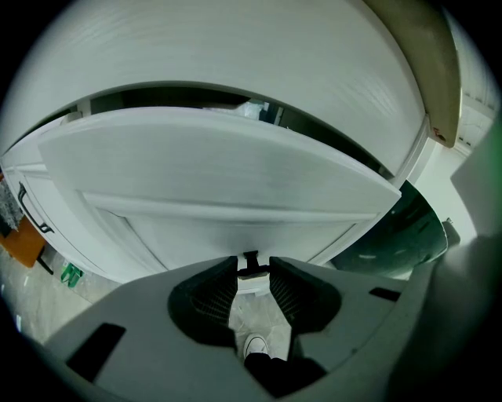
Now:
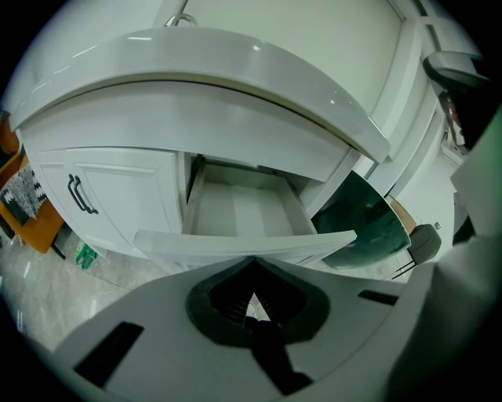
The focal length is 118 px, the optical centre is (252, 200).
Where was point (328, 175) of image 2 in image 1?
[401, 162]
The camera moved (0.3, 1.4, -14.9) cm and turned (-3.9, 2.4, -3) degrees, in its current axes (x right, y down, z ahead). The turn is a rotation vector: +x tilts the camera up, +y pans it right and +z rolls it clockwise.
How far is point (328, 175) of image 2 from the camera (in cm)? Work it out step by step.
Same point in image 1: (401, 162)
Lens distortion: too large to triangulate
Depth ≈ 22.6 cm
